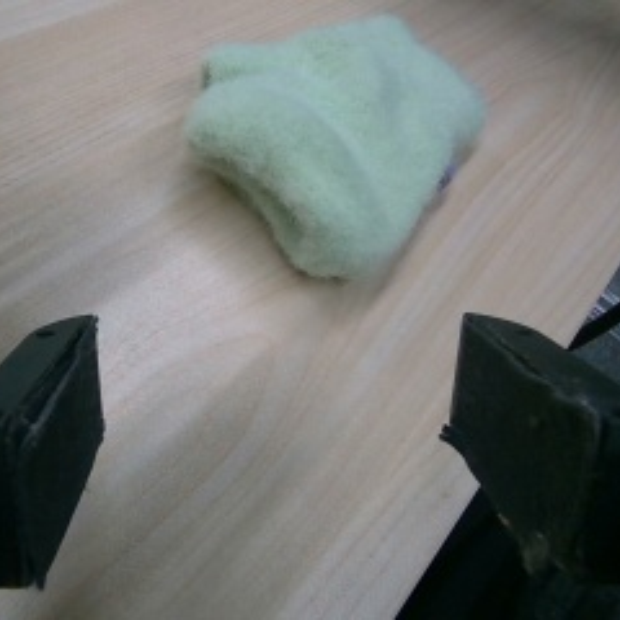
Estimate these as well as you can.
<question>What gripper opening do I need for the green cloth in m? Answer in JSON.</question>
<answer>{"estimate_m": 0.074}</answer>
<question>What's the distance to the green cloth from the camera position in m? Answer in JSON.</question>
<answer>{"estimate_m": 0.159}</answer>
